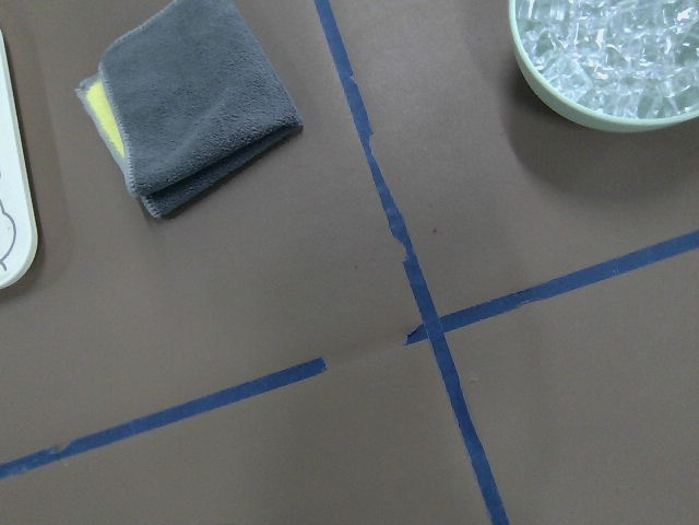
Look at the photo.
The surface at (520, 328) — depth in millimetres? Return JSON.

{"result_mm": 306}

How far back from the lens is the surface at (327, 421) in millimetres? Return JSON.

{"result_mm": 318}

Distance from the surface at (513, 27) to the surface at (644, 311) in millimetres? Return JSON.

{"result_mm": 178}

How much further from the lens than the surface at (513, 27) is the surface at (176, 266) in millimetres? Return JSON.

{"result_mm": 76}

